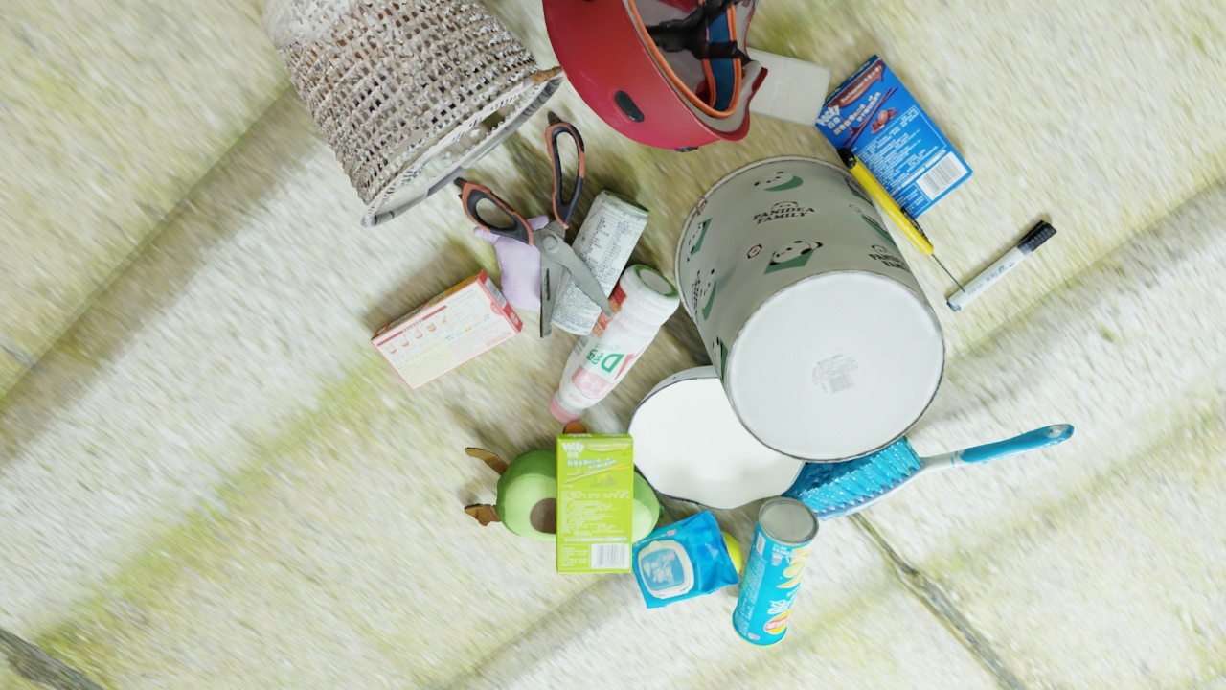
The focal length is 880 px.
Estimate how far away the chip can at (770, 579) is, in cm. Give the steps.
Edge pixels: (794, 499), (756, 644)
Physical size across the line of sight ≈ 18.3 cm
Size in pixels = √((794 − 756)² + (644 − 499)²) = 150 px
Depth = focal length × physical size / size in pixels = 880 × 18.3 / 150 = 107.4 cm
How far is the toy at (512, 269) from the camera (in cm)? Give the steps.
Edge pixels: (534, 217), (533, 312)
Physical size across the line of sight ≈ 10.0 cm
Size in pixels = √((534 − 533)² + (312 − 217)²) = 95 px
Depth = focal length × physical size / size in pixels = 880 × 10.0 / 95 = 92.6 cm
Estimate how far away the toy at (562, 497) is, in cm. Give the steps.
Edge pixels: (464, 508), (661, 508)
Physical size across the line of sight ≈ 23.3 cm
Size in pixels = 661 − 464 = 197 px
Depth = focal length × physical size / size in pixels = 880 × 23.3 / 197 = 104.1 cm
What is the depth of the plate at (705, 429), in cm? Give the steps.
Edge pixels: (665, 378), (777, 495)
Physical size across the line of sight ≈ 18.4 cm
Size in pixels = √((777 − 665)² + (495 − 378)²) = 162 px
Depth = focal length × physical size / size in pixels = 880 × 18.4 / 162 = 100.0 cm
